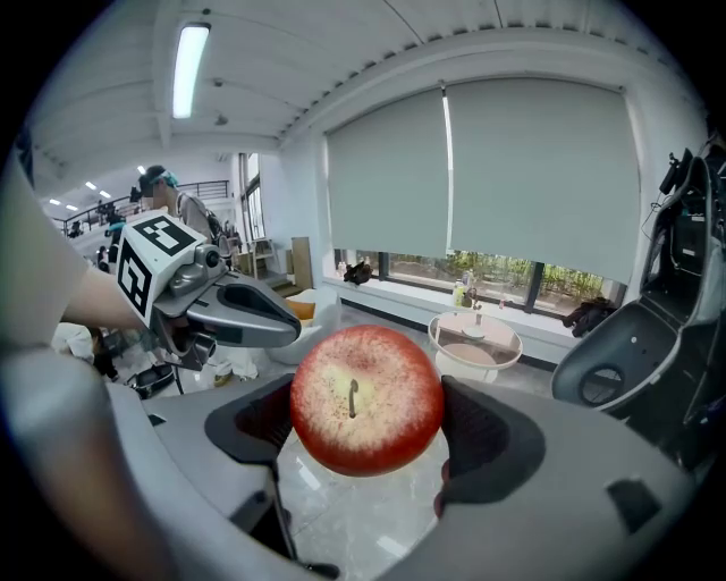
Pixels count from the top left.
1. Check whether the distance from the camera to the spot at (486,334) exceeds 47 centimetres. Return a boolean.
true
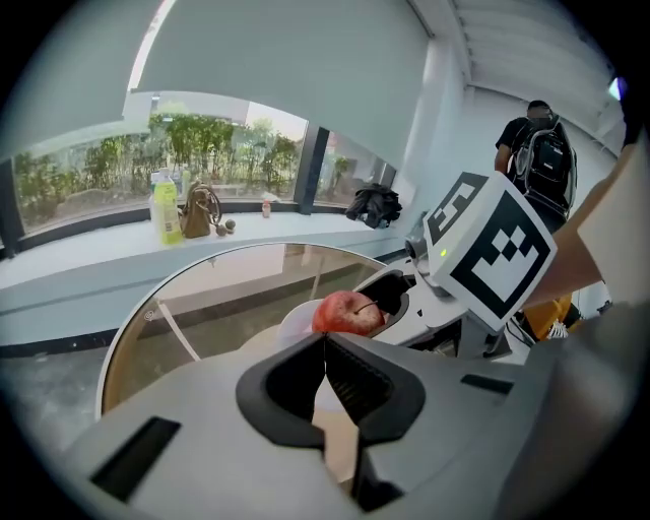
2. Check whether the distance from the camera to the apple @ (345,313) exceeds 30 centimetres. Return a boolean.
false
